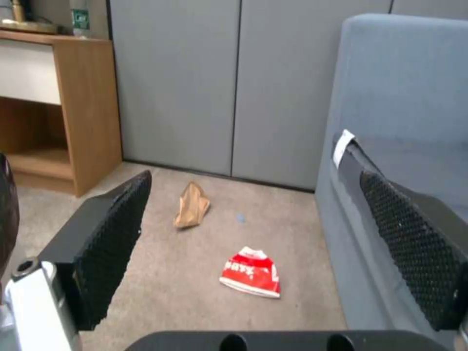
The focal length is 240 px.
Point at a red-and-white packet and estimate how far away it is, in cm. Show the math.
Pixel: (251, 272)
Endpoints: (224, 264), (278, 277)
Size in pixels = √((278 − 224)² + (277 − 264)²) = 56 px
Real size ≈ 16.0 cm
Depth = focal length × real size ÷ size in pixels = 240 × 16.0 ÷ 56 = 68.6 cm
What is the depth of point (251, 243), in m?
0.84
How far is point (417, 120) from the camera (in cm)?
82.5
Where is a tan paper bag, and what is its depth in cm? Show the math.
Pixel: (192, 204)
Endpoints: (179, 229), (202, 189)
Size in pixels = √((202 − 179)² + (229 − 189)²) = 46 px
Real size ≈ 18.5 cm
Depth = focal length × real size ÷ size in pixels = 240 × 18.5 ÷ 46 = 96.5 cm
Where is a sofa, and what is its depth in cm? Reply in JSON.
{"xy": [399, 97], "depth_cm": 82.5}
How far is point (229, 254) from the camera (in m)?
0.79
